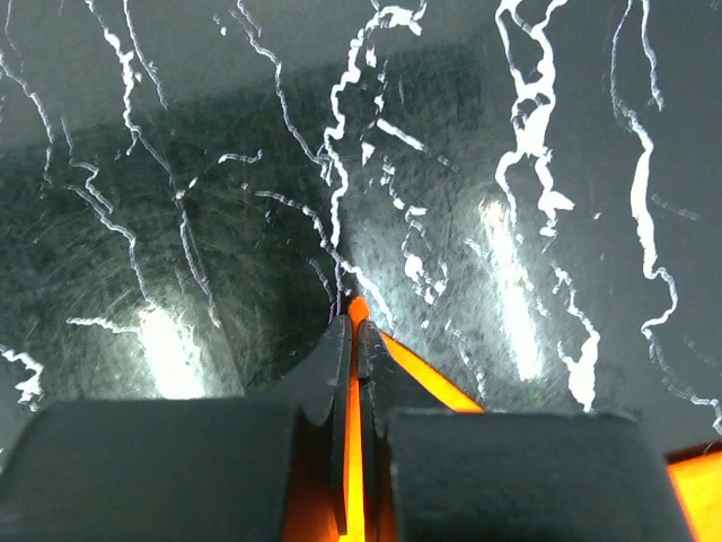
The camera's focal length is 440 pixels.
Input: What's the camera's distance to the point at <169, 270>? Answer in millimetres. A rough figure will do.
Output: 141
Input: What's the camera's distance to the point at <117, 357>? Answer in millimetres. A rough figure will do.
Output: 142
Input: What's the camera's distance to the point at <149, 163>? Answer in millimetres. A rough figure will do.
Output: 134
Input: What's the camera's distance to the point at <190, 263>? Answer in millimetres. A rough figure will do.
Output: 141
